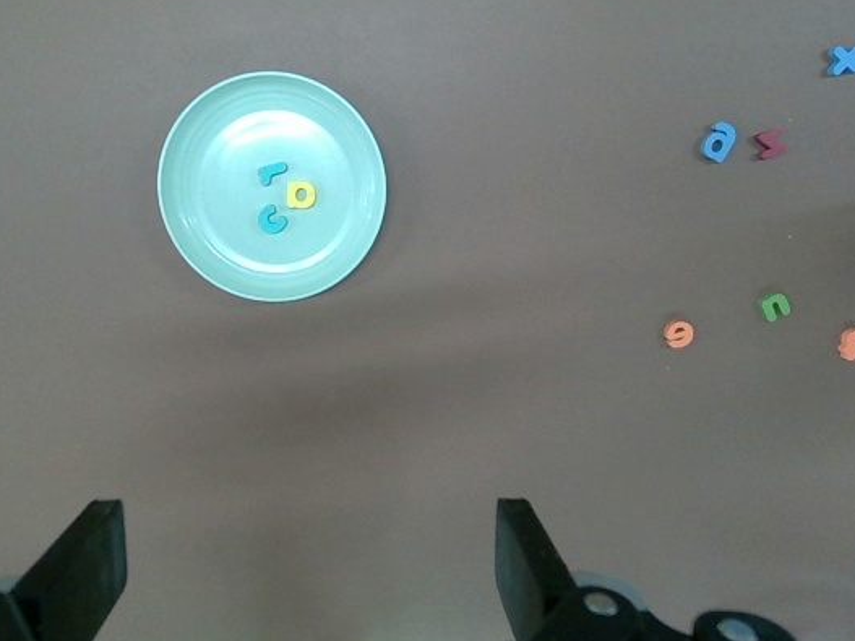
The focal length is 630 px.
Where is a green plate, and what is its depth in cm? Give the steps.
Position in the image: (273, 177)
Opposite edges: (271, 72), (271, 301)
Size in pixels = 301 - 72 = 229 px
True size ≈ 19.6 cm
Depth = focal length × true size / size in pixels = 630 × 19.6 / 229 = 53.9 cm
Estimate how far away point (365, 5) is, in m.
0.54
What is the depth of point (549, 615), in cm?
10.8
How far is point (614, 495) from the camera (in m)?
0.63
